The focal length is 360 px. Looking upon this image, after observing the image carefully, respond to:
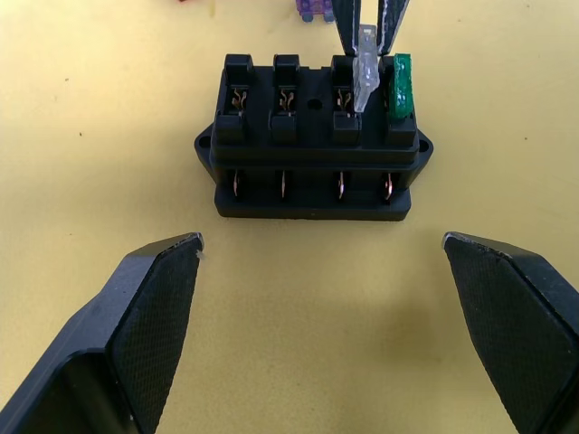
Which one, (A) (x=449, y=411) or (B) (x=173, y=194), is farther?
(B) (x=173, y=194)

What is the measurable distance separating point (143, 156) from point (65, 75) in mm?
61

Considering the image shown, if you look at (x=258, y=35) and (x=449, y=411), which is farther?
(x=258, y=35)

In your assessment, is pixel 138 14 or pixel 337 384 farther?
pixel 138 14

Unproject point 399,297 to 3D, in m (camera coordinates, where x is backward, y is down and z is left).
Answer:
(-0.104, 0.024, -0.032)

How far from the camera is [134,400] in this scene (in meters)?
0.062

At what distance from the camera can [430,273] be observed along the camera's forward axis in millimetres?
107

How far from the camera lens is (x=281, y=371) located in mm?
96

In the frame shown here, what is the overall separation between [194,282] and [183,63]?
10.2cm

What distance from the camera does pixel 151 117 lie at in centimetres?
13.9

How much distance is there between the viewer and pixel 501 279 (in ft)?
0.238

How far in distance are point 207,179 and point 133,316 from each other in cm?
7.1

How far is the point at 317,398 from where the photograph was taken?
0.305ft

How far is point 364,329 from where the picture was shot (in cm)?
10.0

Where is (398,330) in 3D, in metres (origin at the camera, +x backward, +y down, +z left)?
(-0.100, 0.032, -0.030)

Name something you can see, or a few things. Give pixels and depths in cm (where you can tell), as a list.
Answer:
- fuse box (312, 145): 10.0 cm
- grey fuse (366, 78): 8.9 cm
- green fuse (401, 87): 9.5 cm
- purple fuse (312, 8)

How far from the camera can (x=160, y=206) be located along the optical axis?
121 mm
